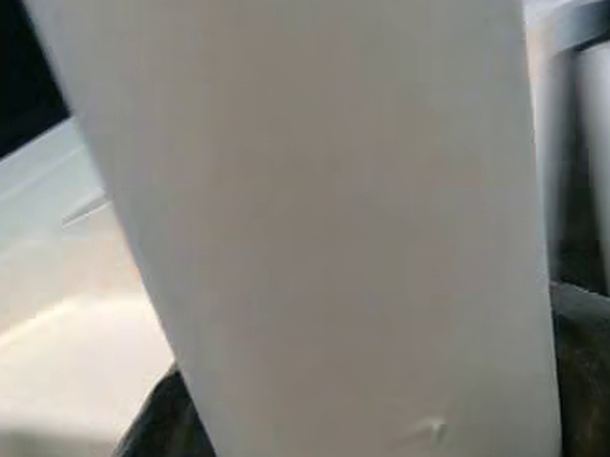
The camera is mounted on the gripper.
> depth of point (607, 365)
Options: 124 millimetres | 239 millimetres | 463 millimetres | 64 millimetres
64 millimetres
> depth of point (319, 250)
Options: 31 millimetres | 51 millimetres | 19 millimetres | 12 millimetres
51 millimetres
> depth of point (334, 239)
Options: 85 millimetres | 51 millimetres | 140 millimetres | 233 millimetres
51 millimetres
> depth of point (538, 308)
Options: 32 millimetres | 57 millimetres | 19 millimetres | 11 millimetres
57 millimetres
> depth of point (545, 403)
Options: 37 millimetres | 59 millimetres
59 millimetres
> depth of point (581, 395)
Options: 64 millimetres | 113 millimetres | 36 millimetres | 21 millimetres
64 millimetres
